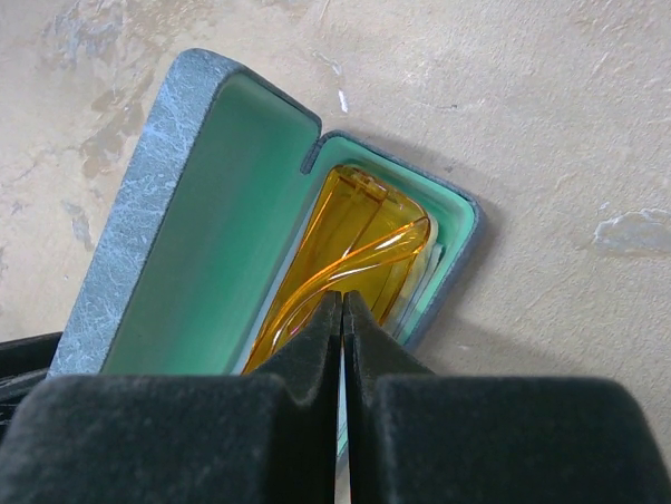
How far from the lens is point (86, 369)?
0.12 metres

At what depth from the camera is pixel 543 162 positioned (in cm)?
14.1

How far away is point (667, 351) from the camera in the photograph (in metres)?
0.12

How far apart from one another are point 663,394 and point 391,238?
0.306 ft

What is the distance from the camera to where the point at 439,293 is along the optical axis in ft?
0.48

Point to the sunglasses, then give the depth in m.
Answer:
(356,248), 0.161 m

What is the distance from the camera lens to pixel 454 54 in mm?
156

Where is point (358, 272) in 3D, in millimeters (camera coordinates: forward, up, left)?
(159, -7, -8)

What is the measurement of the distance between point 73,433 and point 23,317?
12.31 inches

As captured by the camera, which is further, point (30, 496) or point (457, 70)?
point (457, 70)

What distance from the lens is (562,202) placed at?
137 millimetres

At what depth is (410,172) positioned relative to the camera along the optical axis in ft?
0.48

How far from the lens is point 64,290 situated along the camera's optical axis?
264mm

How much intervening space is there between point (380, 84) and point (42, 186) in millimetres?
233

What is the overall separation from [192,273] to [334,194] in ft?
0.20

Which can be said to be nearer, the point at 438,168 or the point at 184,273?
the point at 184,273

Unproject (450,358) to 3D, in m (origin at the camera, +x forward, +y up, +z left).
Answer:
(0.153, -0.037, -0.041)

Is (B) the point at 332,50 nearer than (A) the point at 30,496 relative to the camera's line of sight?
No
